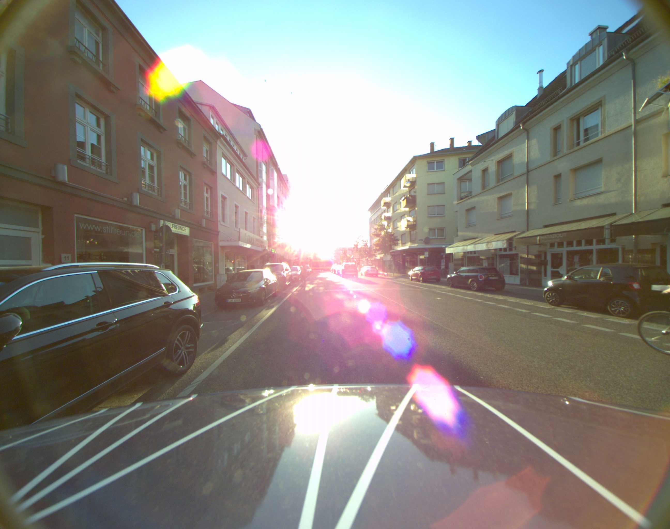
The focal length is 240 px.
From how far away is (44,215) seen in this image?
578 centimetres

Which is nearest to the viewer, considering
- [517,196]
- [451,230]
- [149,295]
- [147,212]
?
[149,295]

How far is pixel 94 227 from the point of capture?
7.61m

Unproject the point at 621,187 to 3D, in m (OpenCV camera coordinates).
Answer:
(12.61, -3.53, 10.42)

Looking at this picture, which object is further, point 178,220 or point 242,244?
point 242,244

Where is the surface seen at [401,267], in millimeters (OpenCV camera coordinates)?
(11442, 43, 41249)

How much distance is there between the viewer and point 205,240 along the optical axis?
13.4m

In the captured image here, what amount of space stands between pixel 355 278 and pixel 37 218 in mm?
22138

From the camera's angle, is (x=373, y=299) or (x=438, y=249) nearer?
(x=373, y=299)

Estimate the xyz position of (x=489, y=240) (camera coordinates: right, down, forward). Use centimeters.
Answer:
(1230, -215, 1885)

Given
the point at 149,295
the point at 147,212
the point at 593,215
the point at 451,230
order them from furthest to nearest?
the point at 451,230, the point at 593,215, the point at 147,212, the point at 149,295

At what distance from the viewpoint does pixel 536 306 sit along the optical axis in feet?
30.2

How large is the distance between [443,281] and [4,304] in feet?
75.7

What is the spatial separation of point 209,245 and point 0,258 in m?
10.1

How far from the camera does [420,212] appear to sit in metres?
32.4

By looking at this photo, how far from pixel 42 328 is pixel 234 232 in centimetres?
1648

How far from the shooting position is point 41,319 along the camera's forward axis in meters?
2.94

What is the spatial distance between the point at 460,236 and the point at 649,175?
13.2 metres

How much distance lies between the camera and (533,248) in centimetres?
1479

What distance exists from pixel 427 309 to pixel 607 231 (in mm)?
9830

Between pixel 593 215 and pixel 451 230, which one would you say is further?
pixel 451 230

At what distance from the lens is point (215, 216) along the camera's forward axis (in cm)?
1472

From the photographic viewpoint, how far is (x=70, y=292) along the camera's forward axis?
2240 millimetres
